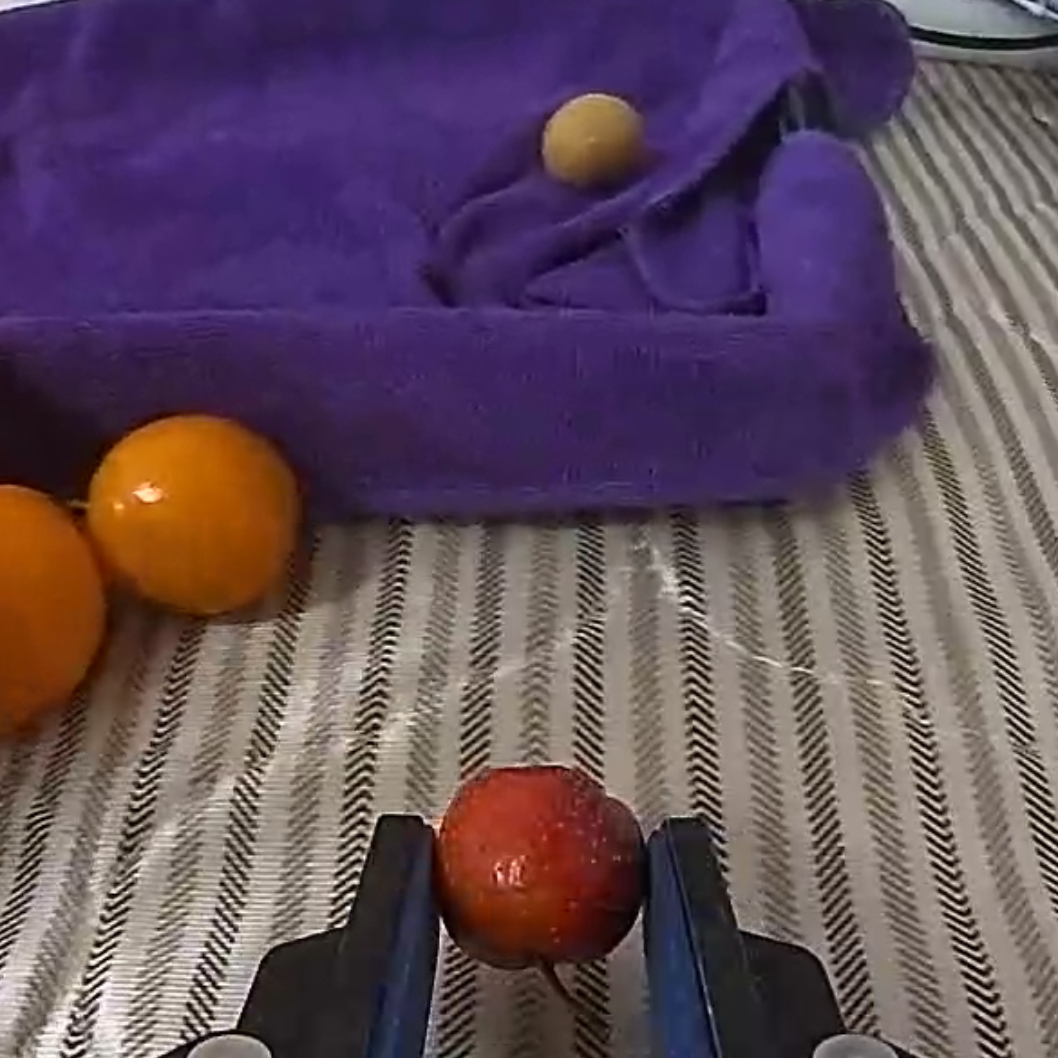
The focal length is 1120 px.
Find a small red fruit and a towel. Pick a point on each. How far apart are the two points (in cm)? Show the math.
Small red fruit: pixel (534, 841), depth ≈ 10.3 cm
Towel: pixel (283, 205), depth ≈ 24.7 cm
Difference across the image ≈ 12.6 cm
Depth difference = 24.7 - 10.3 = 14.4 cm
Straight-line distance = sqrt(difference across the image^2 + depth difference^2) = sqrt(12.6^2 + 14.4^2) = 19.1 cm
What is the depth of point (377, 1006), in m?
0.082
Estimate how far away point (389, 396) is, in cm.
16.7
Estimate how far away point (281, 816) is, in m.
0.147
